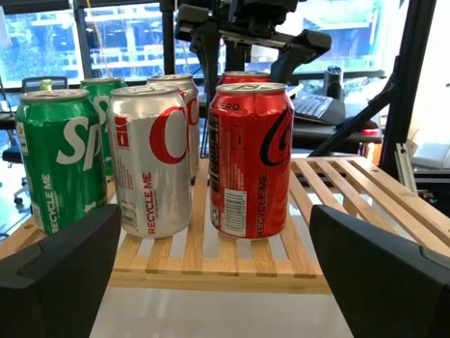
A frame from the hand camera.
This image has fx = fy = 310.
A person stands across from the camera looking straight at it. To that person, is the silver can seen at (x=191, y=91) on the right or left side of the green can seen at (x=58, y=119)?
Answer:
Left.
If you packed items into a bag while scanning the picture left to right, would the silver can seen at (x=191, y=91) go in after the green can seen at (x=58, y=119)?
Answer:
Yes.
If the silver-and-red can seen at (x=145, y=112) were pushed to the left in the image, would it end up nearer the photo's centre?
Answer:
No.
To make space for a caption beside the silver-and-red can seen at (x=145, y=112), away from the red can seen at (x=251, y=111), should the image be padded on the left or right edge?
Answer:
Left.
If the gripper always grabs whichever remaining object is closest to the camera, would it grab the silver can seen at (x=191, y=91) later than the silver-and-red can seen at (x=145, y=112)?
Answer:
Yes.
